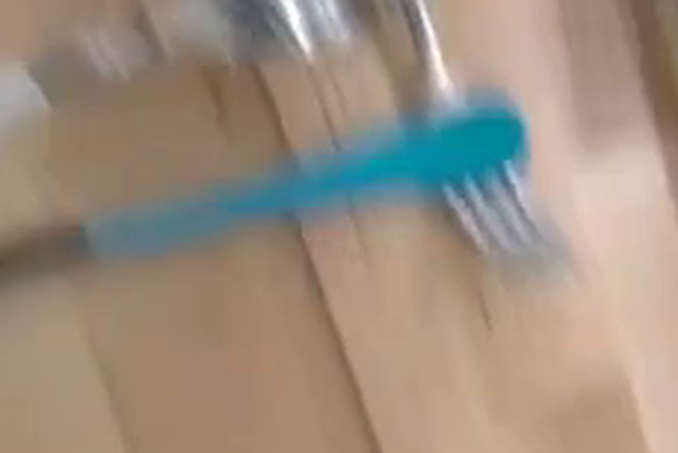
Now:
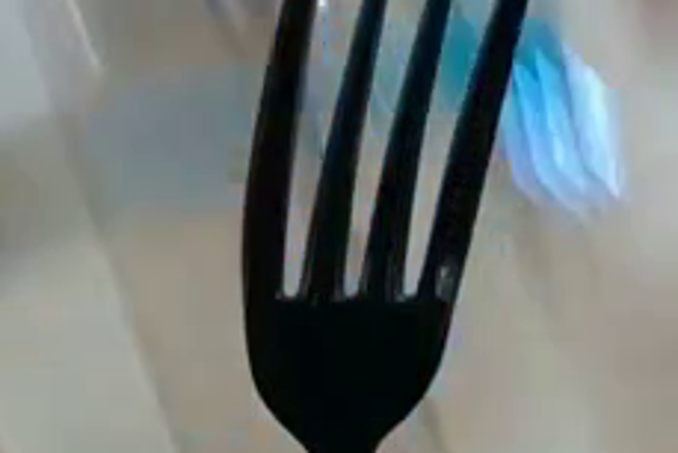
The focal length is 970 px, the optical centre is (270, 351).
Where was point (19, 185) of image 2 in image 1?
out of view
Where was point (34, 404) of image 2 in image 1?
out of view
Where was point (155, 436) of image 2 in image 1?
out of view
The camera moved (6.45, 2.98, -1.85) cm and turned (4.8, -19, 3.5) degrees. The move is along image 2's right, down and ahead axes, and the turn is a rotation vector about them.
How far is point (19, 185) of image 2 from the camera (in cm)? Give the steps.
Same point in image 1: out of view, so can't triangulate
Estimated depth ≈ 22.3 cm
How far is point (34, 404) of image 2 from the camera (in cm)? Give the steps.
Same point in image 1: out of view, so can't triangulate
Estimated depth ≈ 21.7 cm
